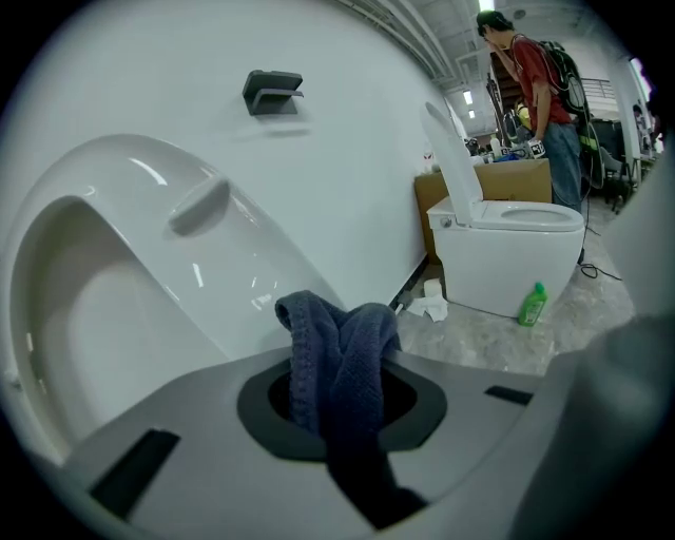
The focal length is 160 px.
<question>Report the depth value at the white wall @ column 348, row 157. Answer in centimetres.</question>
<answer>56</answer>
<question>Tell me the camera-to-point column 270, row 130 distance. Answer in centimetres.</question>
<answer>36</answer>
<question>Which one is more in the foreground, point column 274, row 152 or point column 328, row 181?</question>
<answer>point column 274, row 152</answer>
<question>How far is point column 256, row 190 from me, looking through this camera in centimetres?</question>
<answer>37</answer>
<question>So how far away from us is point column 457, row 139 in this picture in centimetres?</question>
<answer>56</answer>
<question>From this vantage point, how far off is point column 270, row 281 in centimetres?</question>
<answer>41</answer>
